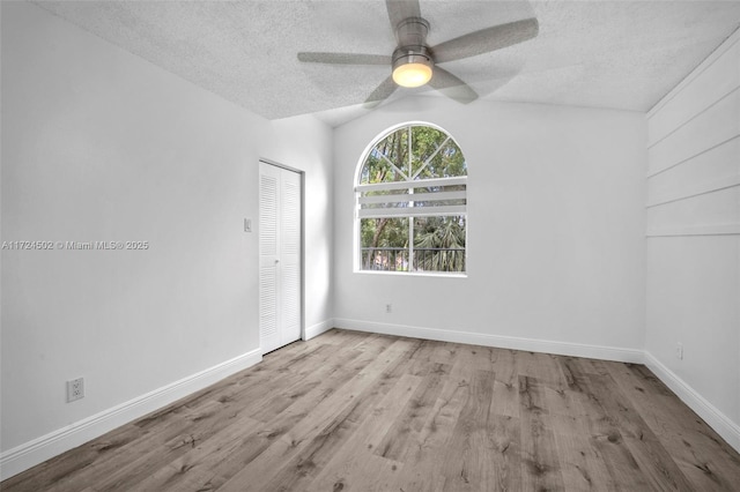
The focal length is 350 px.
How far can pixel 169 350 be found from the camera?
8.70ft

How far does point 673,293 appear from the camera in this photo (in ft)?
9.46

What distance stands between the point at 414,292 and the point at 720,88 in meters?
3.16

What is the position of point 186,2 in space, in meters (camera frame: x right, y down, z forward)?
(-0.99, -1.31, 1.91)

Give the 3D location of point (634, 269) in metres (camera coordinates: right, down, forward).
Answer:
(2.60, 0.23, 3.48)

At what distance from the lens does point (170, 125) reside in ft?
8.68

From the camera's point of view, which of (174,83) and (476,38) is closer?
(476,38)

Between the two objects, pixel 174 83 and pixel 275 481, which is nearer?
pixel 275 481

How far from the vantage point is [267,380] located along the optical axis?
305 cm

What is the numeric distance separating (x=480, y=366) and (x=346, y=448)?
5.89 feet

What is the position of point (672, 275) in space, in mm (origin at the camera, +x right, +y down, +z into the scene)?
(2478, 242, 2904)

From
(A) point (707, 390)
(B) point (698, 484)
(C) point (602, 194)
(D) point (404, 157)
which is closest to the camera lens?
(B) point (698, 484)

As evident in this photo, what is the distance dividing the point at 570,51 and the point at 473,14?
82 cm

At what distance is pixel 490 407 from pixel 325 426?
3.94 feet

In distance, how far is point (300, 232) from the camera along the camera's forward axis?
14.0 ft

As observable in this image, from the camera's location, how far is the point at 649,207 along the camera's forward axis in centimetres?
336

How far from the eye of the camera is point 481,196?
407 centimetres

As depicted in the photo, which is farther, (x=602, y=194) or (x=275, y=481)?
(x=602, y=194)

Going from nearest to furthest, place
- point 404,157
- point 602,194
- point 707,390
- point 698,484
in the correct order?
point 698,484 < point 707,390 < point 602,194 < point 404,157

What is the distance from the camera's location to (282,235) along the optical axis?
3.98 meters

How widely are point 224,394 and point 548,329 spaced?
10.6ft

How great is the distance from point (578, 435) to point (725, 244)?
1509 mm

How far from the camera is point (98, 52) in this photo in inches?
86.0
